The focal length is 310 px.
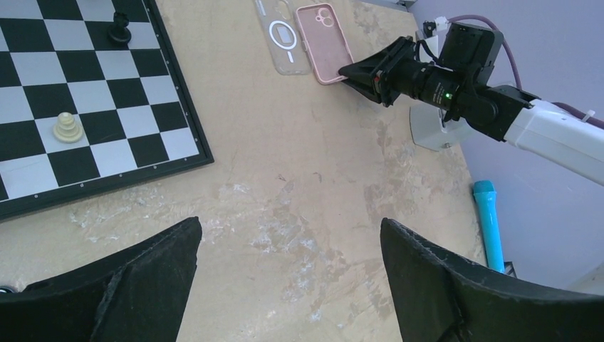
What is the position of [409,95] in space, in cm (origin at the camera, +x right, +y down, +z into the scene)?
(16.8, -12.8, 49.7)

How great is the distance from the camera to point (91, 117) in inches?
12.70

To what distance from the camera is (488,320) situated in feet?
0.20

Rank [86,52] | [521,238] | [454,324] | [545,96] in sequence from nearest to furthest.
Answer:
[454,324] → [86,52] → [545,96] → [521,238]

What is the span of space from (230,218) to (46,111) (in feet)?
0.73

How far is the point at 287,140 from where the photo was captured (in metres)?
0.48

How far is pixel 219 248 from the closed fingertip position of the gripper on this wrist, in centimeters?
26.7

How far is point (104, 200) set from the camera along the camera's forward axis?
32.9 centimetres

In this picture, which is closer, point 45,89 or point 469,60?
point 45,89

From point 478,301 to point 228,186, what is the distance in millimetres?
375

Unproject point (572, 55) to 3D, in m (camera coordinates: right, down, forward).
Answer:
(0.531, -0.237, 0.605)

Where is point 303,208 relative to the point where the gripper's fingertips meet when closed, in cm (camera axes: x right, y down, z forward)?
(0.2, 2.9, 32.1)

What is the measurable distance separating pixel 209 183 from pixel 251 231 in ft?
0.28

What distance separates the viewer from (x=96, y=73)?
335 mm

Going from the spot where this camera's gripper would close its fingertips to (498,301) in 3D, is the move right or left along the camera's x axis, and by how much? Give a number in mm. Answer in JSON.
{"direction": "right", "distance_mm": 45}

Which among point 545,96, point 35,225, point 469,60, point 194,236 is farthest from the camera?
point 545,96

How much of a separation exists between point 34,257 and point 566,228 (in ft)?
2.97

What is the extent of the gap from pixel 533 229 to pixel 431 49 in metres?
0.51

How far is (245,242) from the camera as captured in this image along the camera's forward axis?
0.41 metres

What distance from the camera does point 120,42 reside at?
1.165ft

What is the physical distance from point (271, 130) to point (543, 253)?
27.35 inches

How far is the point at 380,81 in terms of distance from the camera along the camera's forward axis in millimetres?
494

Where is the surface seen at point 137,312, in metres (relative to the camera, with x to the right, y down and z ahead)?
(-0.051, 0.041, 0.090)

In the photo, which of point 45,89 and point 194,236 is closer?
point 194,236

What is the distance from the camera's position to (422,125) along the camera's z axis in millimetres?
661

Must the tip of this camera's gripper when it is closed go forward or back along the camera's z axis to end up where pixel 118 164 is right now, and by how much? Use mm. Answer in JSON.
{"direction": "forward", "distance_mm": 178}

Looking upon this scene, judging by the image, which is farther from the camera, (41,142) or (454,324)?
(41,142)
